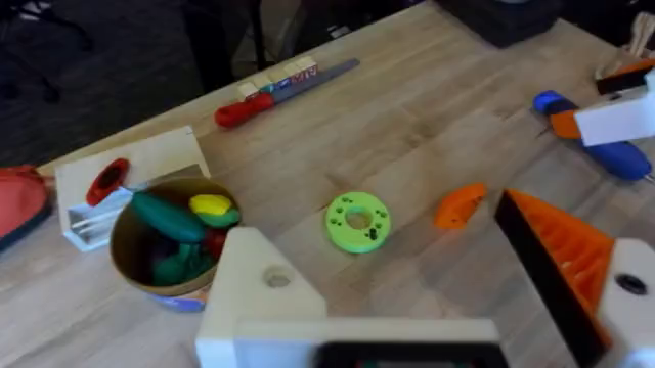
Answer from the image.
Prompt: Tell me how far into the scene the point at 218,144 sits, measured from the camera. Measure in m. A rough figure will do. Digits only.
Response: 0.61

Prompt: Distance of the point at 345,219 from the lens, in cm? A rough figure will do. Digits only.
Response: 51

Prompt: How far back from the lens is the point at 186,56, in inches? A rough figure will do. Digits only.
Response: 88

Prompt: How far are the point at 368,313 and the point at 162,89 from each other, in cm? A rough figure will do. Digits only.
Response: 200

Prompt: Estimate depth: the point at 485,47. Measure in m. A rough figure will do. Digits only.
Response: 0.79

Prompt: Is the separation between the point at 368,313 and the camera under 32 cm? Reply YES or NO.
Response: NO.

